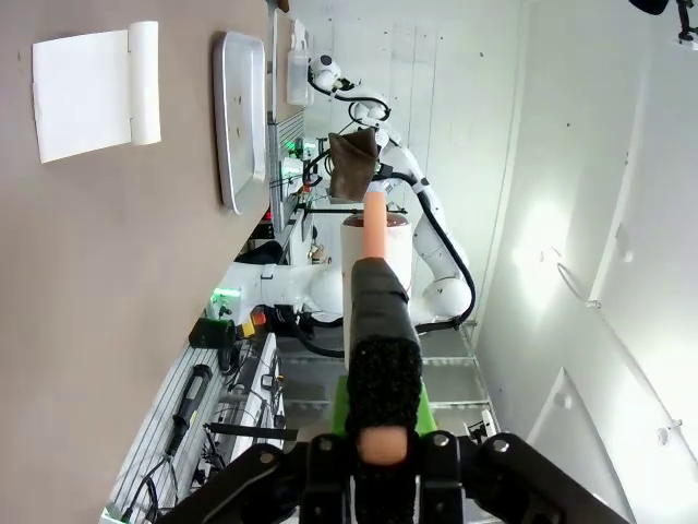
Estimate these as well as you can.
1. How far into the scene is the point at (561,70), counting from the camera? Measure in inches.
100.5 inches.
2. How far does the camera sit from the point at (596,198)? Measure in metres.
2.227 metres.
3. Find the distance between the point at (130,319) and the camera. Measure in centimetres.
41.6 centimetres.
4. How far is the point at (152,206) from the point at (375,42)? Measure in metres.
3.542 metres.
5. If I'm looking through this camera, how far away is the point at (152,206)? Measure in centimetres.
46.1 centimetres.
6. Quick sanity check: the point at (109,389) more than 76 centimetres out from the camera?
No.
